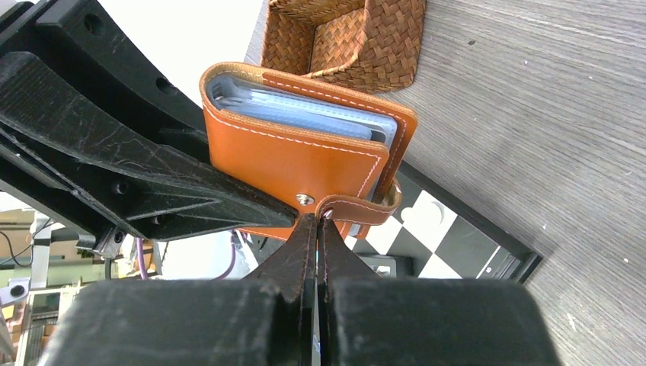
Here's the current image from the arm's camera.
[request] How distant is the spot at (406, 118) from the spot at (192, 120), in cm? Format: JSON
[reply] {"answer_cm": 9.6}
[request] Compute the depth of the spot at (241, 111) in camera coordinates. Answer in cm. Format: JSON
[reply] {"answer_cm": 11.7}
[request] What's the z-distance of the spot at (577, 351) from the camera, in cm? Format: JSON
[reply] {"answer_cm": 20.8}
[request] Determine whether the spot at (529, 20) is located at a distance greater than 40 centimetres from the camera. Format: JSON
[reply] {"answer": false}
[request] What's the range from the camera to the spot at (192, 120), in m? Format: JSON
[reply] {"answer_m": 0.150}
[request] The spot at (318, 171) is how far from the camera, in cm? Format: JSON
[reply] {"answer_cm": 13.0}
